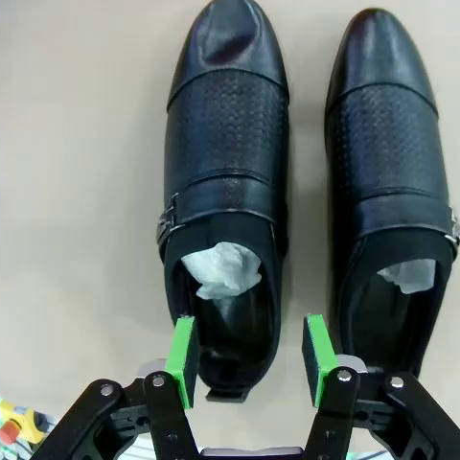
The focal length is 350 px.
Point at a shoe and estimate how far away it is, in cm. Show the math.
Position in the image: (228, 105)
Opposite edges: (165, 200), (285, 201)
Apparent size = sqrt((285 - 165)^2 + (201 - 200)^2) = 120 px
True size: about 7.2 cm
Distance from the camera = focal length * true size / apparent size = 350 * 7.2 / 120 = 21.0 cm
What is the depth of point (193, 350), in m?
0.129
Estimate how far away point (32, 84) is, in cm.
25.2
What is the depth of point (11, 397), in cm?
35.1
